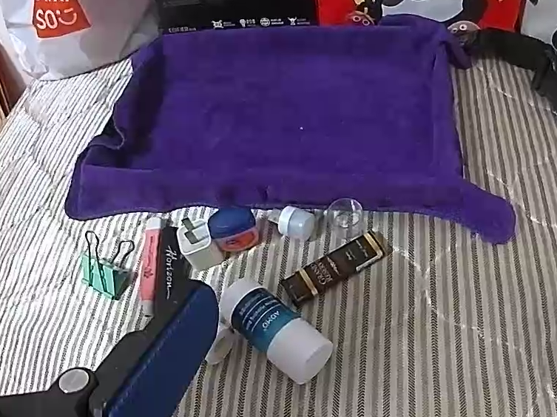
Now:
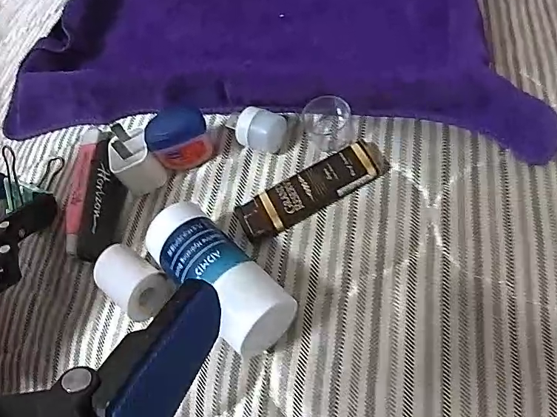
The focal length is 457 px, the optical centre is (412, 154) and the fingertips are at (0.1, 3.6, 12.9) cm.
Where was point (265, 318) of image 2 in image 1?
[314, 356]
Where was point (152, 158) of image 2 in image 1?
[214, 244]
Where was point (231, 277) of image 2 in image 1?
[287, 329]
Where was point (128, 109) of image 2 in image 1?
[183, 201]
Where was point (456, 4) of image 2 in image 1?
[438, 117]
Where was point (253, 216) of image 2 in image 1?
[295, 286]
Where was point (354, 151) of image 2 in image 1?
[366, 239]
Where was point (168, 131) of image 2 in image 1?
[227, 225]
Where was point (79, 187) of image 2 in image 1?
[149, 263]
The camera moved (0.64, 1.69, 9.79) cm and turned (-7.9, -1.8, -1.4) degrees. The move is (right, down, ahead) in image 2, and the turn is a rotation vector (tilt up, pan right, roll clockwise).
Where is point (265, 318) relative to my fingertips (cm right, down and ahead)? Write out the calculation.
In image 1: (314, 356)
Lens distortion: large, but it has little effect on this depth
Without the rotation = (314, 356) rotated by (7.9, 1.8, 1.4) degrees = (329, 282)
Parallax in x = 329 − 265 = 64 px
Pixels from centre = 329 − 412 = -83 px
Depth = (focal length × move right − pixels from centre × move ahead) / parallax = (457 × 0.64 − (-83) × 9.79) / 64 = (292.48 − (-812.57)) / 64 = 1105.05 / 64 = 17.3 cm
Right of the camera ≈ -6.1 cm
Down from the camera ≈ 6.7 cm
From the fingertips = (right, down, depth) − fingertips = (-6.1, 6.7, 17.3) − (0.1, 3.6, 12.9) = (-6.2, 3.1, 4.4) cm
Between the fingers? no
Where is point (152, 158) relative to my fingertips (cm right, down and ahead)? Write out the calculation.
In image 1: (214, 244)
Lens distortion: too large to triangulate
Depth by eye ≈ 22.4 cm
Right of the camera ≈ -14.4 cm
Down from the camera ≈ 0.2 cm
From the fingertips = (right, down, depth) − fingertips = (-14.4, 0.2, 22.4) − (0.1, 3.6, 12.9) = (-14.5, -3.4, 9.5) cm
Between the fingers? no
